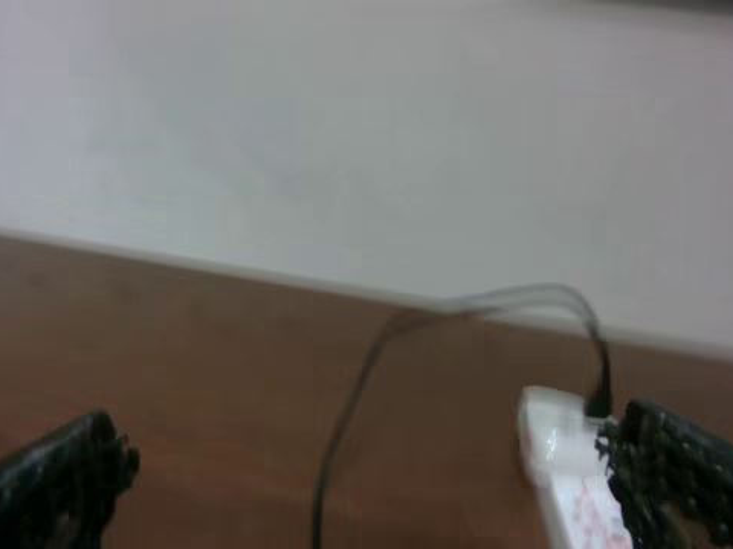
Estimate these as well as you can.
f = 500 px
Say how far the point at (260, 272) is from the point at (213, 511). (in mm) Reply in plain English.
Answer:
Measured in 3D, the distance from the point at (260, 272) to the point at (213, 511) is 378 millimeters.
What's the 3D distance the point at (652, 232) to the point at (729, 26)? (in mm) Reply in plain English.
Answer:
The 3D distance between the point at (652, 232) and the point at (729, 26) comes to 223 millimeters.
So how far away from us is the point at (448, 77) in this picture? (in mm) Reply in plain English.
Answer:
The camera is separated from the point at (448, 77) by 553 millimeters.
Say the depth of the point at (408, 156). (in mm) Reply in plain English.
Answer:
From the lens, the point at (408, 156) is about 587 millimeters away.
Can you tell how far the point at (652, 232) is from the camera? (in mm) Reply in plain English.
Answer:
Judging by eye, the point at (652, 232) is 590 millimeters from the camera.
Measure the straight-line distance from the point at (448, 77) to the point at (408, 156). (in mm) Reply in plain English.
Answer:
distance from the point at (448, 77) to the point at (408, 156) is roughly 97 millimeters
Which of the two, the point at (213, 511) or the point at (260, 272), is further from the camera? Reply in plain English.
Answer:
For the point at (213, 511) versus the point at (260, 272), the deeper object is the point at (260, 272).
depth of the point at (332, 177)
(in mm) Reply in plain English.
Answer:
From where the picture was taken, the point at (332, 177) is about 604 millimeters away.
